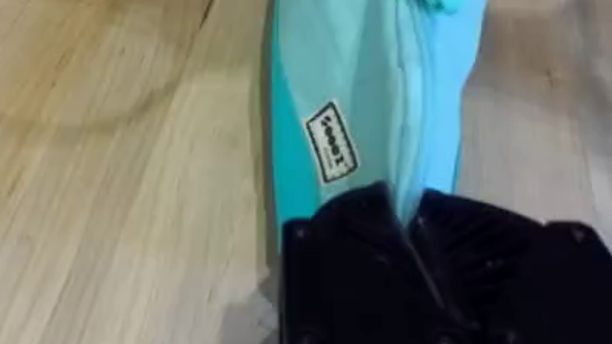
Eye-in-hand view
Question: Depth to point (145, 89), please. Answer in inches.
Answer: ~11.0 inches

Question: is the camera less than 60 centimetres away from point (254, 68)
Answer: yes

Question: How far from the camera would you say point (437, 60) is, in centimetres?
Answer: ~19.8 centimetres

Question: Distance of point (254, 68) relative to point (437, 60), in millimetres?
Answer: ~129 millimetres

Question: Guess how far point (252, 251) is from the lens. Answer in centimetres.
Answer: ~24.8 centimetres

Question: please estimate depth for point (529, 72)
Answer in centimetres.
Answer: ~35.0 centimetres

